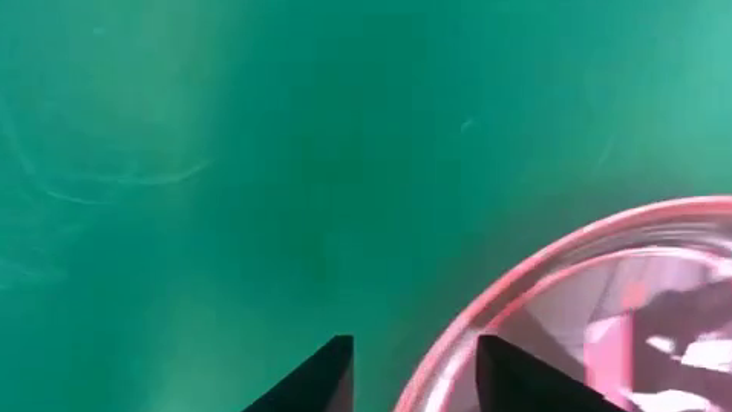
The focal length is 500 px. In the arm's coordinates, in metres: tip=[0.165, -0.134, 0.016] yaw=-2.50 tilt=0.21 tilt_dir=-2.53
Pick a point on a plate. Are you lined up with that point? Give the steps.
Plate: pixel (639, 369)
Where the gripper would land: (374, 286)
Offset right in the picture ≈ 0.092 m
Offset up in the picture ≈ -0.036 m
Picture right, in the arm's axes = (cos(yaw), sin(yaw)) = (cos(-2.50), sin(-2.50)) = (-0.801, -0.598)
Picture up, in the arm's axes = (-sin(yaw), cos(yaw)) = (0.598, -0.801)
Move = offset right × picture right + offset up × picture up = 0.092 × (-0.801, -0.598) + (-0.036) × (0.598, -0.801) = (-0.095, -0.026) m
Goal = tip + move = (0.165, -0.134) + (-0.095, -0.026) = (0.070, -0.160) m
Distance to move = √((-0.095)² + (-0.026)²) = 0.098 m
Lined up (within 0.02 m)? 0.098 ≥ 0.02, so no
